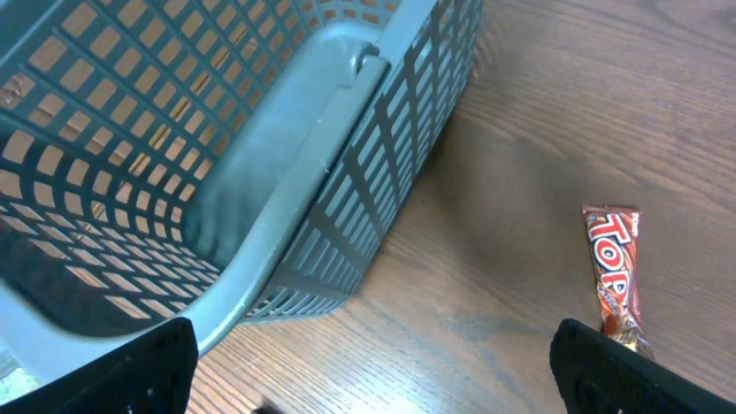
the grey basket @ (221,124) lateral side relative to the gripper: Left.
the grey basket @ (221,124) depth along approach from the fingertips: 370 mm.
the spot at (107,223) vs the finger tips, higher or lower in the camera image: Higher.
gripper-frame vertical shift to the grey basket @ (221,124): Down: 34 mm.
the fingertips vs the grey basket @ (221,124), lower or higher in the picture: Lower.
